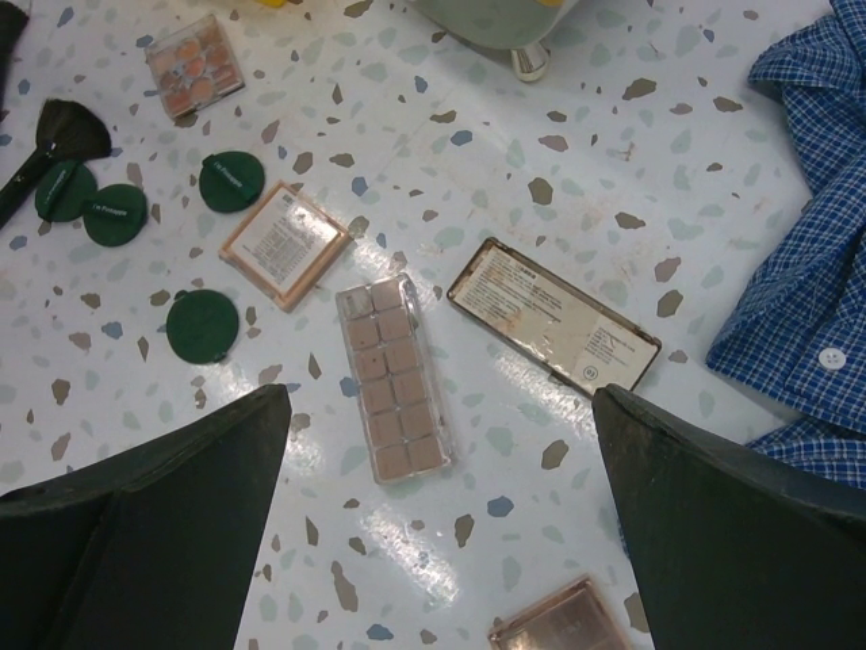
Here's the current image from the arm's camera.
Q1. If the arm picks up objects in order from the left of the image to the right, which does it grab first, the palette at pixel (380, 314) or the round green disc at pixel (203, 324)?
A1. The round green disc

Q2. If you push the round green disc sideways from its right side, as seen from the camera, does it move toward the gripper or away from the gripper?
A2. Away from the gripper

